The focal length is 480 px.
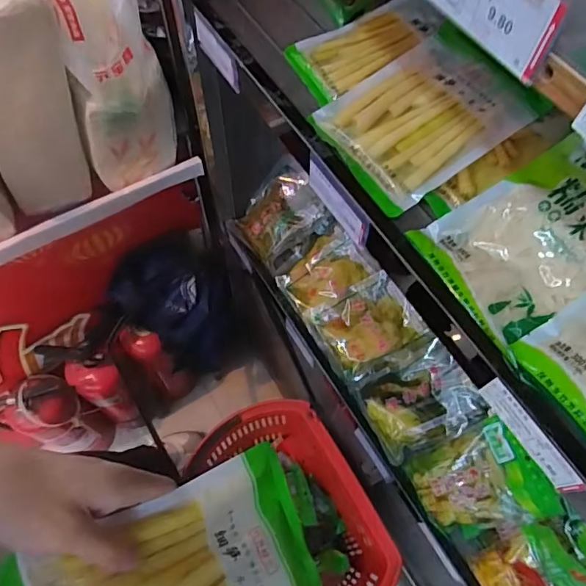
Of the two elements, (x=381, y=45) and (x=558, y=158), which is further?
(x=381, y=45)

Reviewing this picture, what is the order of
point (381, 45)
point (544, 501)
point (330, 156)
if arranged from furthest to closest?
point (544, 501)
point (381, 45)
point (330, 156)

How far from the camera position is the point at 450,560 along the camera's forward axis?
0.75 metres

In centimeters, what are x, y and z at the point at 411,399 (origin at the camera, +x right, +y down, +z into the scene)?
(20.3, 18.1, 82.2)

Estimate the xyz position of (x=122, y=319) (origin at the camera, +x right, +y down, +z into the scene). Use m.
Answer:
(-0.368, 0.056, 1.037)

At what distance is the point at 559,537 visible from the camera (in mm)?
682

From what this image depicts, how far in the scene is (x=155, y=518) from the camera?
346 mm

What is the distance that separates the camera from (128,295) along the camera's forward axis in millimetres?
1040

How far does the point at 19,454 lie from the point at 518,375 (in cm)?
35.4

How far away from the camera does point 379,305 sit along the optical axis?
2.960 ft

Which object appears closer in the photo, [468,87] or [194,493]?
[194,493]

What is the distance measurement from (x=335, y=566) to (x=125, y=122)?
103.7cm

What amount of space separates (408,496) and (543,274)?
51.2 cm

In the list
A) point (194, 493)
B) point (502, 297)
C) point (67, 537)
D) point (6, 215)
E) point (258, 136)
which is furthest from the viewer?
point (258, 136)

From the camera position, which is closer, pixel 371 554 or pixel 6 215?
pixel 6 215

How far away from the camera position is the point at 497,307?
407mm

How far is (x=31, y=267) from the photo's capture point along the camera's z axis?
2.725 feet

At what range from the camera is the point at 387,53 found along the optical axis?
537 millimetres

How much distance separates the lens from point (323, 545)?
3.822 ft

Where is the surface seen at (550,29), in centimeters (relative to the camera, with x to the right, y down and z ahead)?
(11.4, -11.6, 21.2)

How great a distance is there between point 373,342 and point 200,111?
71.7 centimetres

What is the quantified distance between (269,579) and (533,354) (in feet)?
0.88

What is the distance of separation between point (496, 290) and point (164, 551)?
332 mm
